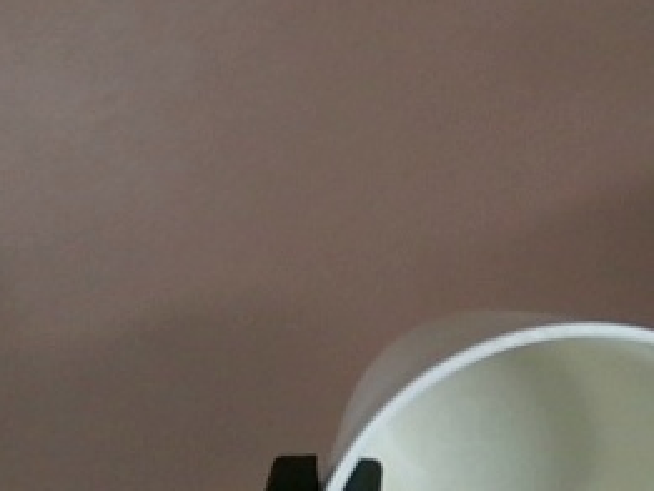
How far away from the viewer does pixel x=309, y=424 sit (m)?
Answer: 0.379 m
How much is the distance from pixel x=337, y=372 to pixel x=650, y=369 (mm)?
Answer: 195 mm
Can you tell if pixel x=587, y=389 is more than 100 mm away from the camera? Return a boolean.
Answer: True
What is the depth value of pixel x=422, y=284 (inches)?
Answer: 14.3 in
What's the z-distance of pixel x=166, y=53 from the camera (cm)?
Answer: 35.6 cm
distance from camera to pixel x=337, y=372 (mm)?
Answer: 374 mm
